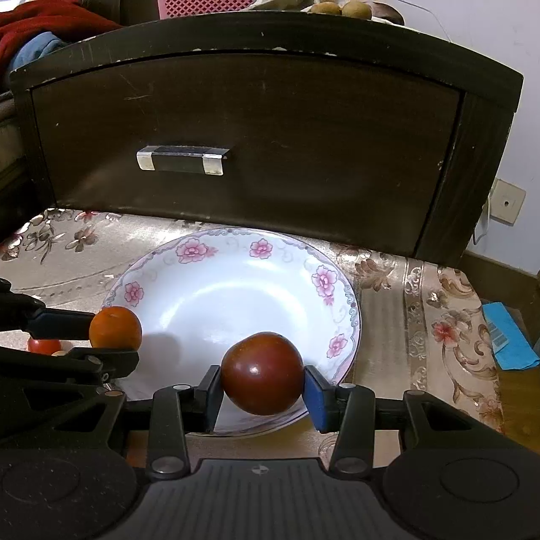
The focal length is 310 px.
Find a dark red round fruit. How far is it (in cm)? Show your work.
Pixel: (261, 370)
Edge pixels: (227, 394), (300, 356)
Span in pixels = √((300 - 227)² + (394 - 356)²) = 82 px
Actual span ≈ 3.5 cm
Distance = focal length · actual span / span in pixels = 310 · 3.5 / 82 = 13.2 cm
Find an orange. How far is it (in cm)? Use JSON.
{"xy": [116, 326], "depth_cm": 16.6}
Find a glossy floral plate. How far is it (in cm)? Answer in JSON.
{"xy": [207, 290], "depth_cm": 24.8}
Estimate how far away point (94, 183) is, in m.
0.312
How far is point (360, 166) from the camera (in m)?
0.226
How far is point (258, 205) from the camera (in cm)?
27.9
